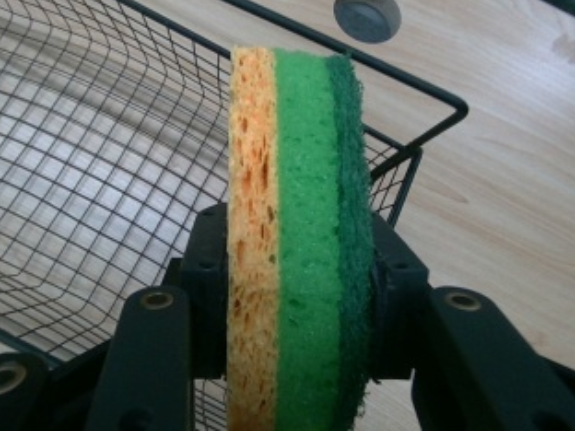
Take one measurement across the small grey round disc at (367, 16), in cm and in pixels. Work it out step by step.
True size ~ 4.9 cm
Edge pixels: (334, 16), (400, 16)
Size in pixels = 400 - 334 = 66 px
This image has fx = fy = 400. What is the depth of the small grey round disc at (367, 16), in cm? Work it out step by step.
Distance from the camera = focal length * true size / size in pixels = 400 * 4.9 / 66 = 29.7 cm
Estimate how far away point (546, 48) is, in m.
0.295
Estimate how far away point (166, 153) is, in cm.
24.5
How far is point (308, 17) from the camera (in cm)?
28.0
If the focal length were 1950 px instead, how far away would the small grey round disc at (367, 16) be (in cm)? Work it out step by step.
Distance from the camera = focal length * true size / size in pixels = 1950 * 4.9 / 66 = 144.8 cm
